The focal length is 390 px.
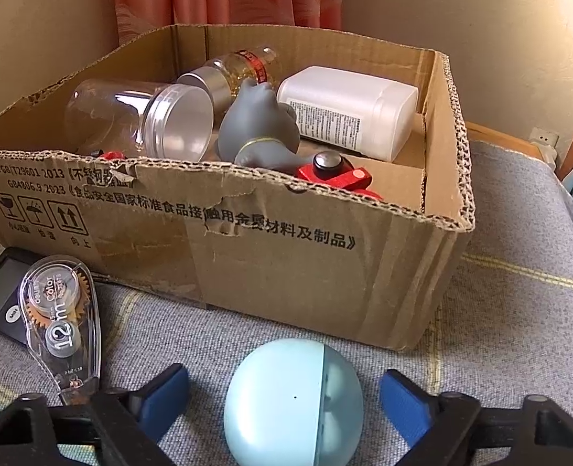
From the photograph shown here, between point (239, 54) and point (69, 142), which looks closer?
point (69, 142)

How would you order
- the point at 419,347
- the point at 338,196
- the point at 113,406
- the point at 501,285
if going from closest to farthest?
the point at 113,406 → the point at 338,196 → the point at 419,347 → the point at 501,285

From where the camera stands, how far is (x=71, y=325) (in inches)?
5.93

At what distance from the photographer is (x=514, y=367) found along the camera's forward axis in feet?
0.524

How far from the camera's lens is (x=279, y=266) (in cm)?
14.3

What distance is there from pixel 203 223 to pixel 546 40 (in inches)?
41.35

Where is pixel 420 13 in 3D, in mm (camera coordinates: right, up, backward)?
(329, 560, -830)

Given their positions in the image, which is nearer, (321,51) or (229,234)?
(229,234)

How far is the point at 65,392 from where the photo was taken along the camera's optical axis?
13.2 centimetres

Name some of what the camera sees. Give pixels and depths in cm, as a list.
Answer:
- white bottle (351,108): 23.3 cm
- cardboard box (246,248): 14.1 cm
- red toy (335,174): 15.2 cm

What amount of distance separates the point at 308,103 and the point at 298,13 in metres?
0.499

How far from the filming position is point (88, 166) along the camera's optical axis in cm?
13.6

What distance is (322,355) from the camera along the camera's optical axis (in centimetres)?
12.2

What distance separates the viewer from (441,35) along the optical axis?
85.2 centimetres

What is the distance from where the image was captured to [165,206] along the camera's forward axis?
13.8 centimetres

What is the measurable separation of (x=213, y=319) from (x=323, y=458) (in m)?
0.087

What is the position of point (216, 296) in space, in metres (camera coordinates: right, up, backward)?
(-0.031, -0.027, -0.168)

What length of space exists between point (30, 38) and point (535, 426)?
0.544 meters
